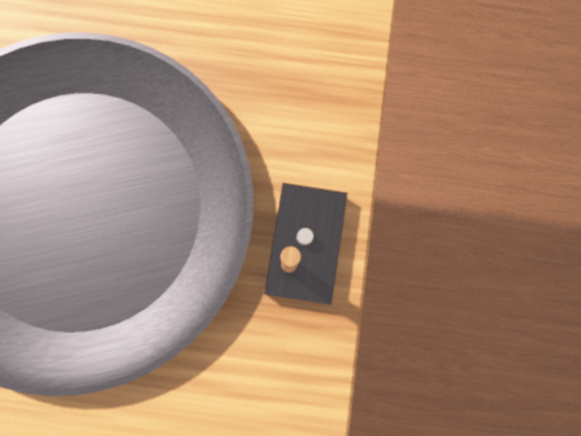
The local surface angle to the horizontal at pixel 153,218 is 0 degrees.
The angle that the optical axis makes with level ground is 82 degrees.
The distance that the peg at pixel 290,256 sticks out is 6 cm.
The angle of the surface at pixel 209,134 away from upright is 64 degrees.
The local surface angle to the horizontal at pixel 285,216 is 0 degrees.
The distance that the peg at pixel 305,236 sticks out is 1 cm.
